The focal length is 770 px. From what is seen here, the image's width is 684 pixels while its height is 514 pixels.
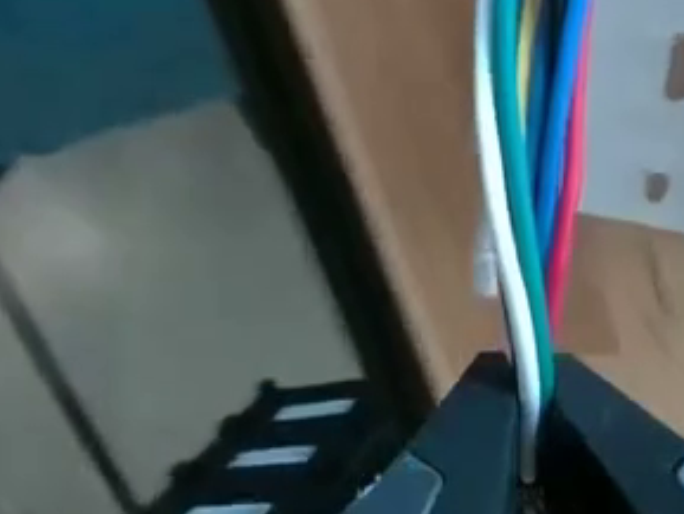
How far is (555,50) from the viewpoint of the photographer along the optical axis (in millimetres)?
97

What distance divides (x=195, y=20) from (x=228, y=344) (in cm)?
96.1

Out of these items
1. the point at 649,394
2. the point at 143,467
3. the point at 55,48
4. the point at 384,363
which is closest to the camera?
the point at 649,394

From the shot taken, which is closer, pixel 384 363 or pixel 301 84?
pixel 301 84

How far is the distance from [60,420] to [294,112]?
1.683m

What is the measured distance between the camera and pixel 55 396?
1695mm

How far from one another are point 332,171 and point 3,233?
4.852ft

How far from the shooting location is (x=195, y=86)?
528 mm

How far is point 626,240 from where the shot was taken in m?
0.163

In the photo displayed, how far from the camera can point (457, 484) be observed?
66 millimetres

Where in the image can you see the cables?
[528,69]

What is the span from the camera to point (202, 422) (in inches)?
60.21

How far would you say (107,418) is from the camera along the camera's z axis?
5.412ft

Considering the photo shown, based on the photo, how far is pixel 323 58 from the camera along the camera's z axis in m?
0.178

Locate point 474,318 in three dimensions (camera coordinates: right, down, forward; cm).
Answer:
(3.4, 1.5, 19.0)

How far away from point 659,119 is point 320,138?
78 millimetres

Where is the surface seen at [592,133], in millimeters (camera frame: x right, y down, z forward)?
(53, -26, 157)

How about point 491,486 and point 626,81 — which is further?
point 626,81
